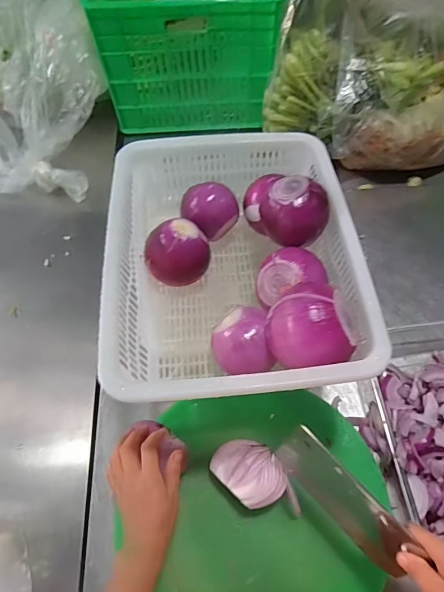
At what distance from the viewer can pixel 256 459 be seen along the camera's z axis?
0.54m

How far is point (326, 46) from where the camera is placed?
856mm

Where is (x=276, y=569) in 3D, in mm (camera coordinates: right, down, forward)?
(72, 367, 513)

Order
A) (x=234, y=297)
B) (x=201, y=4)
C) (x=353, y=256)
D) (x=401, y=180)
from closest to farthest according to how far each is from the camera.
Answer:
(x=353, y=256)
(x=234, y=297)
(x=201, y=4)
(x=401, y=180)

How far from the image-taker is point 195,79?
0.94 metres

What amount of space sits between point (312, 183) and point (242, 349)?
232 millimetres

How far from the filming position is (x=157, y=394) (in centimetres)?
40.6

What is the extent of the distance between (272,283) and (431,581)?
35.6 cm

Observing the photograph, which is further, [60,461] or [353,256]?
[60,461]

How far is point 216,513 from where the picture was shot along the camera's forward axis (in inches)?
21.63

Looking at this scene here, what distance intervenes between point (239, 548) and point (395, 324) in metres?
0.46

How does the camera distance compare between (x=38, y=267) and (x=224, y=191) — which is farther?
(x=38, y=267)

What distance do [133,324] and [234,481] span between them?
24.5cm

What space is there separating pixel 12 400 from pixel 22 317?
0.16 metres

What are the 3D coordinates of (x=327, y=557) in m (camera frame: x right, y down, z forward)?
(0.144, 0.355, 0.520)

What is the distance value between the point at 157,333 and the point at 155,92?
2.114 feet

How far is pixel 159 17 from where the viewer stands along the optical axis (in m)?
0.84

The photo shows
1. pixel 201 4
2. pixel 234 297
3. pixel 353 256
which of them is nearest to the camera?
pixel 353 256

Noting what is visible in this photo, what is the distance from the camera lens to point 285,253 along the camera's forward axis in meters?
0.53

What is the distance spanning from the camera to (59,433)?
2.193ft

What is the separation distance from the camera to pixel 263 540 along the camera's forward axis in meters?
0.52

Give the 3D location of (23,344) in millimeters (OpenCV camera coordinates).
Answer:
(-359, 90, 751)

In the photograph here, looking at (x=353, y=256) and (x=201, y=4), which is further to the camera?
(x=201, y=4)
